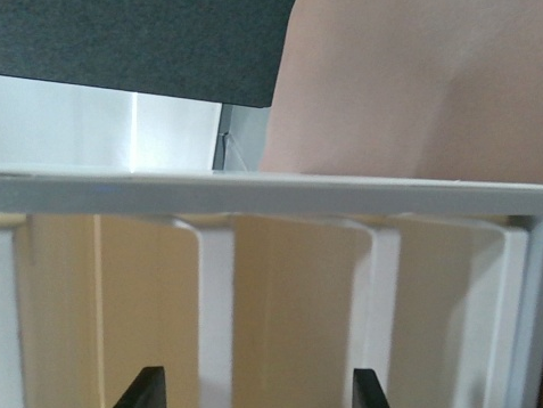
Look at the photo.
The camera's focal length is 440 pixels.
Where along the depth axis is pixel (73, 189), counting from the camera in inches?
Answer: 5.2 in
Where along the depth axis is pixel (541, 68), counting from the camera in inches?
Answer: 8.6 in
Where along the depth axis is pixel (409, 149), counting from the camera in inches?
Answer: 12.5 in
Where along the depth axis is pixel (13, 227), counting from the camera in inches?
Answer: 5.5 in
Where along the depth axis is pixel (360, 66), counting from the camera in inches?
Answer: 15.5 in
Where along the depth axis is pixel (479, 206), counting from the camera in inches?
Answer: 6.9 in
How far off is pixel (524, 141) from whoever took this picture in inches?
Answer: 8.8 in
Length of the straight line joining pixel (13, 227) and pixel (409, 149) in inches?
Answer: 10.1 in
